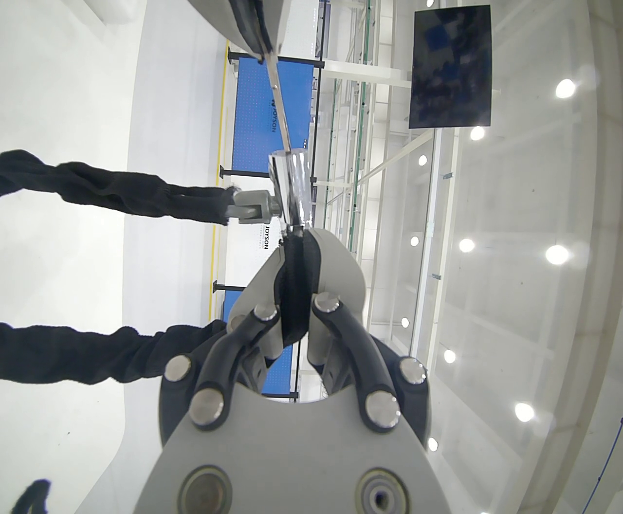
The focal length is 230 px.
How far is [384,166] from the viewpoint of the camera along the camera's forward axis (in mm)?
4438

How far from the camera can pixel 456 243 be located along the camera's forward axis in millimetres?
3777

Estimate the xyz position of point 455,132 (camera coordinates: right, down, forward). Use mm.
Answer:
(2104, -1712, 3352)

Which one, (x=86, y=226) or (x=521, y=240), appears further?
(x=521, y=240)

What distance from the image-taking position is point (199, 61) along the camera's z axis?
6.153 feet

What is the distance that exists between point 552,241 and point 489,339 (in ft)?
5.638

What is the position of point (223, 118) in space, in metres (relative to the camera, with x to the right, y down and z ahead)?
(-0.964, -1.442, 2.543)

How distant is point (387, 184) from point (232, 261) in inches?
128.77

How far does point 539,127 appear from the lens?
3.052 meters

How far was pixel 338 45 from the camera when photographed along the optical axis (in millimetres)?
3559

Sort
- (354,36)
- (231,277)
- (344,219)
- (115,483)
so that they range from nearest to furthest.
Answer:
1. (115,483)
2. (231,277)
3. (354,36)
4. (344,219)

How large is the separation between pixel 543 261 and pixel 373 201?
9.471ft

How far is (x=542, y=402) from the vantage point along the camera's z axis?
333.6cm

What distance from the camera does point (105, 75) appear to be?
0.308m

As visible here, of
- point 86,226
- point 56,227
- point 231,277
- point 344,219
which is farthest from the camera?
point 344,219

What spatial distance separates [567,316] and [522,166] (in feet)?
7.212

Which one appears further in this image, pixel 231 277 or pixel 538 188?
pixel 538 188

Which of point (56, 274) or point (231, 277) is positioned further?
point (231, 277)

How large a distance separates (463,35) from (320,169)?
3316 mm

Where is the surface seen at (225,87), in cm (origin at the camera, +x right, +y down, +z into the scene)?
(-93.4, -175.3, 248.1)

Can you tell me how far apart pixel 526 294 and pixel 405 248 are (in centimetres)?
187.4

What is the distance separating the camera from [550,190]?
3061 mm

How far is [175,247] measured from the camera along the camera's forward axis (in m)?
1.783
